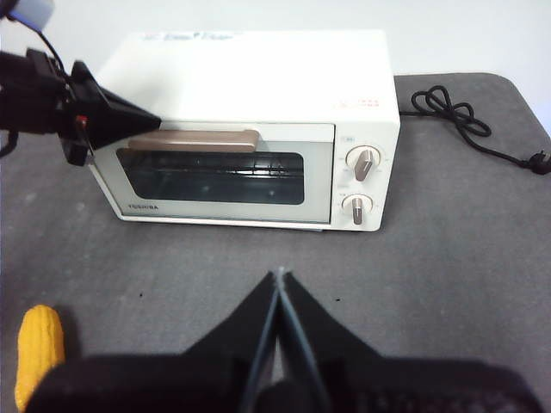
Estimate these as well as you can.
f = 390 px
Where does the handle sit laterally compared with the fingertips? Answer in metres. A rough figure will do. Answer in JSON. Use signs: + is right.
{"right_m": -0.09}

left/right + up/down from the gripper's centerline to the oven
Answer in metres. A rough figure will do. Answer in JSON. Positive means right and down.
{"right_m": -0.03, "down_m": -0.04}

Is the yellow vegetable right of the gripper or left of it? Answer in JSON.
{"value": "left"}

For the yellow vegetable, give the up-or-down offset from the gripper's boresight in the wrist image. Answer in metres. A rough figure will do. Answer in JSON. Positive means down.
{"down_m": 0.22}

